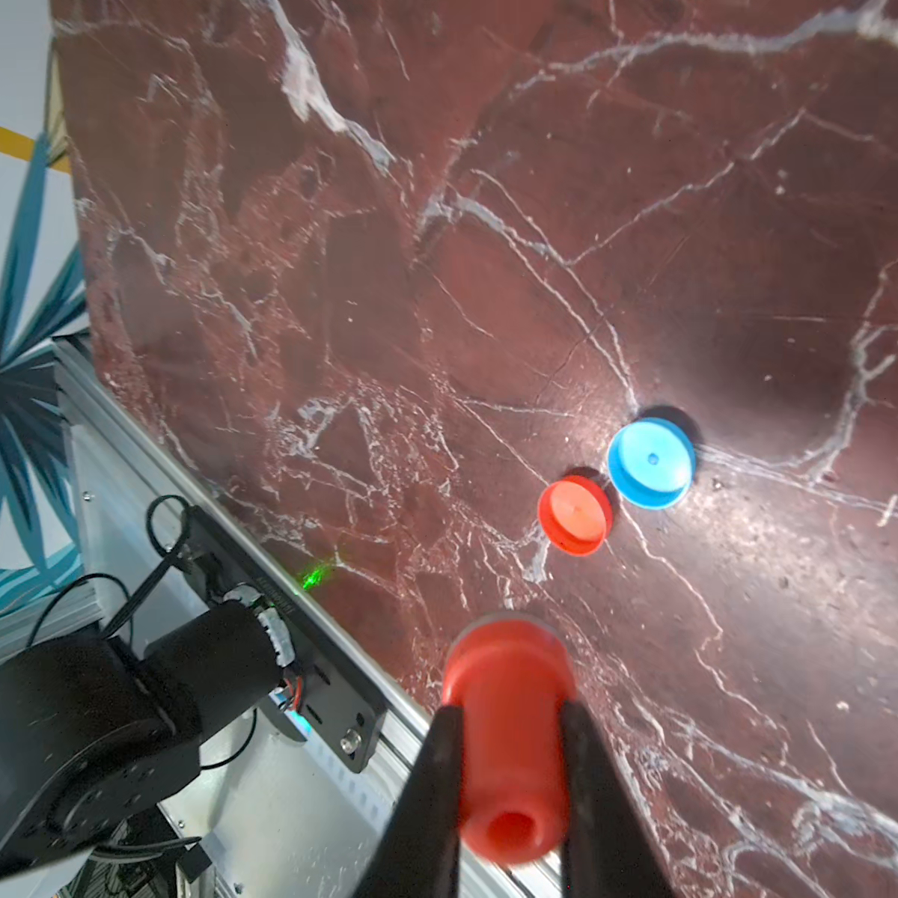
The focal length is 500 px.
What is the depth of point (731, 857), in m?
0.192
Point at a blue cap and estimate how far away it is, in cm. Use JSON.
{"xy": [650, 462], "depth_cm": 16.2}
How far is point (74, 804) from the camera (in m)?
0.213
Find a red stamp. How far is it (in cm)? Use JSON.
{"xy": [505, 738], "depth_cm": 7.8}
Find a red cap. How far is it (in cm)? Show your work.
Position in the image: (575, 515)
Edge pixels: (553, 483), (600, 545)
Apparent span = sqrt((600 - 553)^2 + (545 - 483)^2) = 78 px
Real span: about 2.7 cm
Distance = focal length * real span / apparent span = 500 * 2.7 / 78 = 17.3 cm
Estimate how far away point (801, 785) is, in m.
0.167
